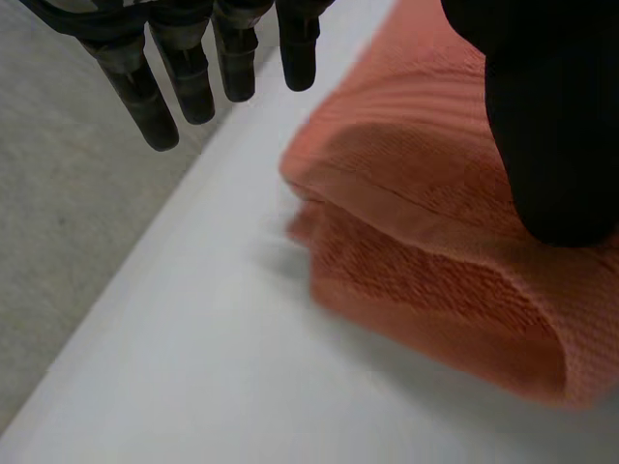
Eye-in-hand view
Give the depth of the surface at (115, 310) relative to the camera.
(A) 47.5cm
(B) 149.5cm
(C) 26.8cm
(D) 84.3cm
(A)
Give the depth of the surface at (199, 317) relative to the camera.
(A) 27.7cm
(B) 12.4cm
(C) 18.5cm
(A)
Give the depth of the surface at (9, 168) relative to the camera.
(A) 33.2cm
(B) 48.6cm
(B)
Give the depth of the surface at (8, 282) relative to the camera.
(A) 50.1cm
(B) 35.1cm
(A)
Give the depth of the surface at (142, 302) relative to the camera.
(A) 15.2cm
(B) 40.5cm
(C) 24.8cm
(B)
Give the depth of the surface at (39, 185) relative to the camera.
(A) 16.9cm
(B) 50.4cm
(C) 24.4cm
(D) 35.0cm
(B)
